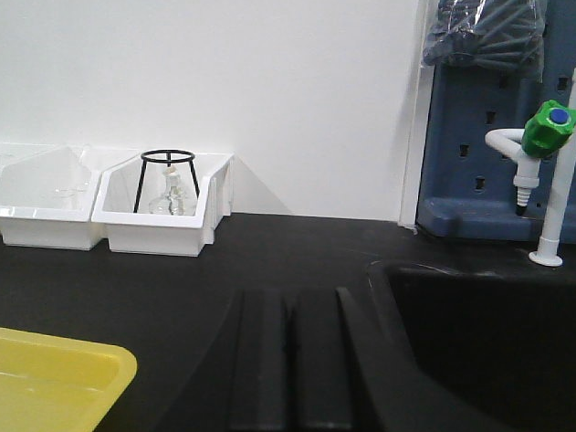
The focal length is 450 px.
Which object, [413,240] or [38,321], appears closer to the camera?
[38,321]

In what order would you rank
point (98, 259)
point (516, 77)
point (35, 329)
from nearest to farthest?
point (35, 329) → point (98, 259) → point (516, 77)

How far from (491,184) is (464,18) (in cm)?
28.7

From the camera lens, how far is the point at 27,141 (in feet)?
2.761

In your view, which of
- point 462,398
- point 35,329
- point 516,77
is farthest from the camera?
point 516,77

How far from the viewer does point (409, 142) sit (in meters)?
0.793

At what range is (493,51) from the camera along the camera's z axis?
66.0 centimetres

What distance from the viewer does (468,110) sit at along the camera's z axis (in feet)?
2.454

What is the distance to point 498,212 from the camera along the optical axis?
0.760 meters

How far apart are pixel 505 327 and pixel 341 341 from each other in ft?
1.940

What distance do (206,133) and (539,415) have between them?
66.7 cm

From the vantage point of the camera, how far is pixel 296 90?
2.568ft

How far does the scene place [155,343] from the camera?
0.458 metres

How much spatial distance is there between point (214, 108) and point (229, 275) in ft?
1.108

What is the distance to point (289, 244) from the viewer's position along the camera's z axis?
0.722 meters

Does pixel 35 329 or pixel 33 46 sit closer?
pixel 35 329

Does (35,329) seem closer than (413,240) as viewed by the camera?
Yes

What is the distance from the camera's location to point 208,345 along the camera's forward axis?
1.500ft

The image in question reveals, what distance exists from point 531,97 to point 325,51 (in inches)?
13.55

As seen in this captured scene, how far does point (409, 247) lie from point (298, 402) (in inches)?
26.40

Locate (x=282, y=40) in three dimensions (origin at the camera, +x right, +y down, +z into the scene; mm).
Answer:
(-9, -298, 757)

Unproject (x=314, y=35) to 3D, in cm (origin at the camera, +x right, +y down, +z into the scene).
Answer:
(4.4, -30.5, 75.2)

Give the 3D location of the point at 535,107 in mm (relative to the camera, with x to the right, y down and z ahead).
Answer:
(404, -178, 738)
